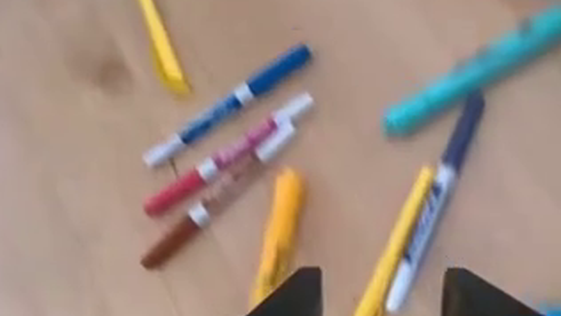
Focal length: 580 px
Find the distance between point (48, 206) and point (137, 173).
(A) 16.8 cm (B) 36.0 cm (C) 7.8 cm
(C)
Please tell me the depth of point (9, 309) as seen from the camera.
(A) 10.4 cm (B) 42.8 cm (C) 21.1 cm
(B)
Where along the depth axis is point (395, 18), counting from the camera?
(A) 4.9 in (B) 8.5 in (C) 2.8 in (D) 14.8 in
(D)
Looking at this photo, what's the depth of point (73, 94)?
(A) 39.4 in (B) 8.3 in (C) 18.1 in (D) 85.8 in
(C)
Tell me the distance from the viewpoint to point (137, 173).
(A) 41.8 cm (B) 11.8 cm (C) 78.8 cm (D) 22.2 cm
(A)
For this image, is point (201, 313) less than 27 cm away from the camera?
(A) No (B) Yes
(A)
